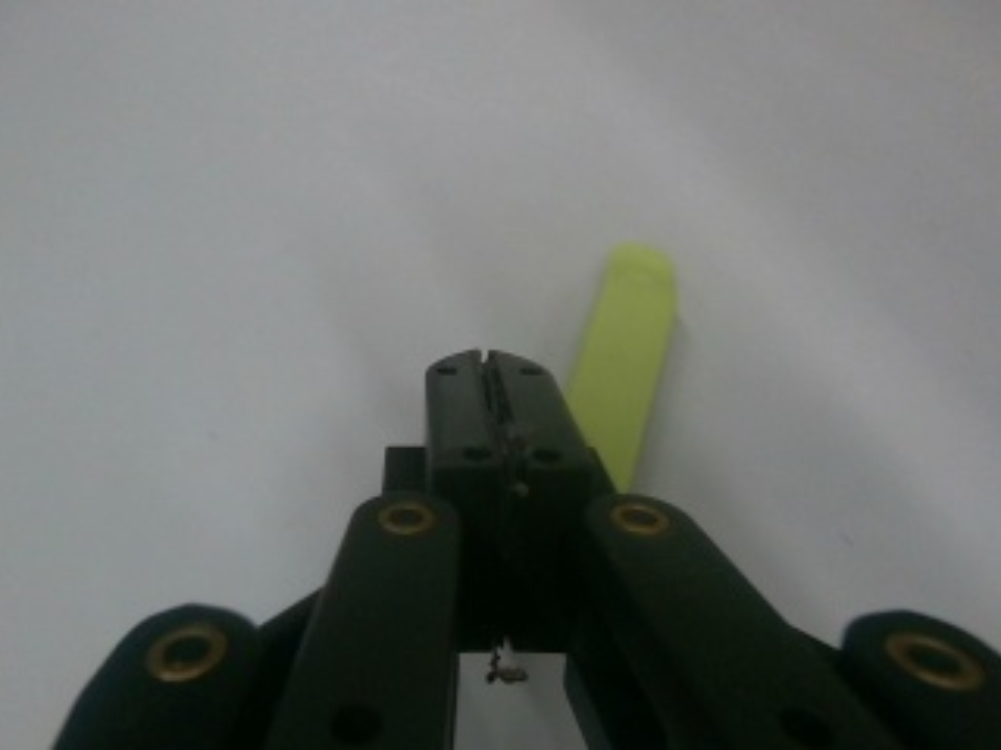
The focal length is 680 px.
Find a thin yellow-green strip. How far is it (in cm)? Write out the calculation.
Position in the image: (627, 367)
Opposite edges: (578, 353), (660, 375)
Size in pixels = sqrt((660 - 578)^2 + (375 - 353)^2) = 85 px
True size: about 1.5 cm
Depth = focal length * true size / size in pixels = 680 * 1.5 / 85 = 12.0 cm
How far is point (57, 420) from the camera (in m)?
0.126
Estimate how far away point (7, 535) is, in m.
0.117
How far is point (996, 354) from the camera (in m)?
0.123
